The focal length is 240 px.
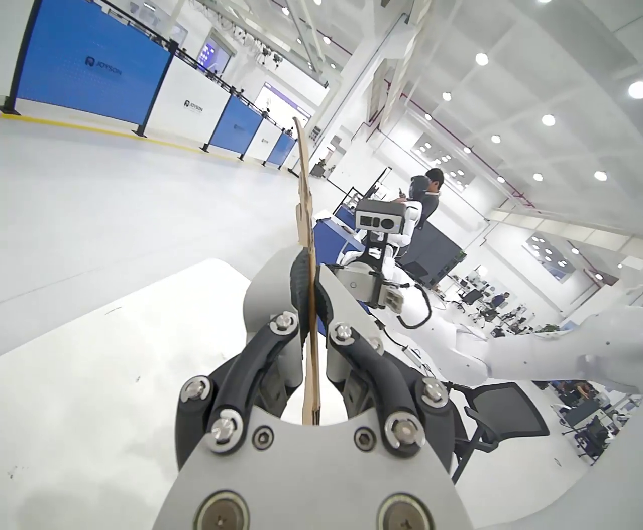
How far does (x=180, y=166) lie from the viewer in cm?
292.9

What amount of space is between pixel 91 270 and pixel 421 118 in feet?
26.763

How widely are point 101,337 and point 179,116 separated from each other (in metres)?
4.021

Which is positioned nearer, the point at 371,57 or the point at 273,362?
the point at 273,362

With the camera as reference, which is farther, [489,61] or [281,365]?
[489,61]

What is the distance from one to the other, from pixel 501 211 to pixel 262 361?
28.321ft

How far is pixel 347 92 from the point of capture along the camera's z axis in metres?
5.250

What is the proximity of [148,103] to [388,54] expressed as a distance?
187.89 inches

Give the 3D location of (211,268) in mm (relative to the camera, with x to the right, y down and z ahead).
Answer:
(-298, -10, 700)

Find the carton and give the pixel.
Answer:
(305, 211)

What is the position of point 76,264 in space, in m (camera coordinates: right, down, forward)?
(-1.211, -0.036, 1.160)

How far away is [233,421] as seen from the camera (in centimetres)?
6.1

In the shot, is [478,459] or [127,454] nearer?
[127,454]

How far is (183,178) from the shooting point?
108.12 inches

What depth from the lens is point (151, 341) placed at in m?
0.433

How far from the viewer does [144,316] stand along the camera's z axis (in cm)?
46.1

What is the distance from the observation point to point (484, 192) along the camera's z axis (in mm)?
6696

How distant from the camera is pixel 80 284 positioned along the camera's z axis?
1109mm
